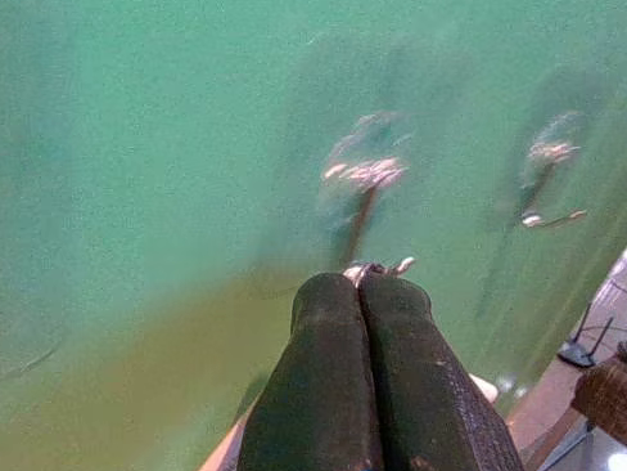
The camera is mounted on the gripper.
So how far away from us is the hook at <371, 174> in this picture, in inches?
5.2 inches

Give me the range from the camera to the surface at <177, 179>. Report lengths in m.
0.098 metres

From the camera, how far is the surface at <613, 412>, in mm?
767 millimetres

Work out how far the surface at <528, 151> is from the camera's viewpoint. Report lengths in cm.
18.8 centimetres

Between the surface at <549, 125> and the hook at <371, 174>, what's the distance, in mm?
93 millimetres

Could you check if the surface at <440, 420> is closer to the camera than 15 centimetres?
yep

